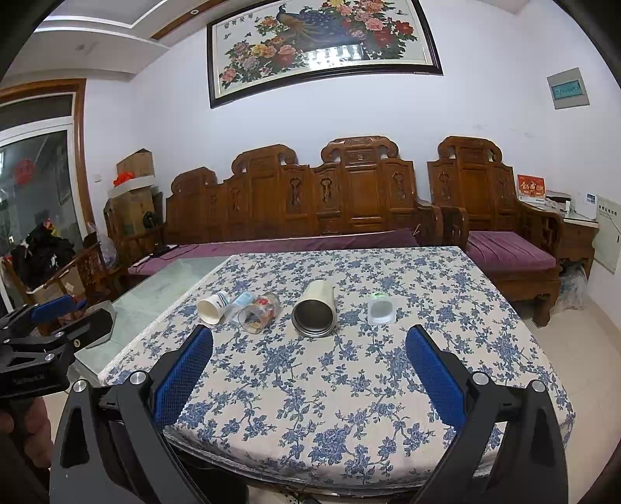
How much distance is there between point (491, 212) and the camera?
1262mm

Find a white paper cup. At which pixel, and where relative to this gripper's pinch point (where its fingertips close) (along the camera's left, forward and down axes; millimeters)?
[212,307], offset (244, 429, 79)

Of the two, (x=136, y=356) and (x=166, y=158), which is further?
(x=166, y=158)

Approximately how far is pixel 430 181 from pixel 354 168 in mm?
519

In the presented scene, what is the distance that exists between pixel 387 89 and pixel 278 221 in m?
1.244

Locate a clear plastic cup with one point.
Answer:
[241,301]

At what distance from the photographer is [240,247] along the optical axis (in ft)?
5.187

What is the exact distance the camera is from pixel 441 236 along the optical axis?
900 millimetres

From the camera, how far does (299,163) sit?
160.5 centimetres

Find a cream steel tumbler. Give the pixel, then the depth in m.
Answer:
(315, 309), 0.484 m

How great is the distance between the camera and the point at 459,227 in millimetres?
950

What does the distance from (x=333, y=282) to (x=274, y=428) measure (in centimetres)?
47.8

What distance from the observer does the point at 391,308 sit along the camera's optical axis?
48.2 cm

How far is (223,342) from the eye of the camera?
19.66 inches

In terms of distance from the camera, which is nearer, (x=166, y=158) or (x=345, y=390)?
(x=345, y=390)

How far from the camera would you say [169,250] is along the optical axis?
1782 millimetres

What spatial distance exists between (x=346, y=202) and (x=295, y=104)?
82.1 centimetres

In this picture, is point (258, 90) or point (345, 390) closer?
point (345, 390)

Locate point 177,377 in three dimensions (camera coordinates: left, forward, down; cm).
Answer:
(5.0, 7.3, 4.4)

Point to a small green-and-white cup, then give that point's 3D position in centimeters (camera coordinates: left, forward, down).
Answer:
[381, 310], at (-15.4, 48.6, 10.5)

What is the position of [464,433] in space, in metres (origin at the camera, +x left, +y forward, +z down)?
(-0.044, 0.043, 0.049)

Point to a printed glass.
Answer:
[259, 312]
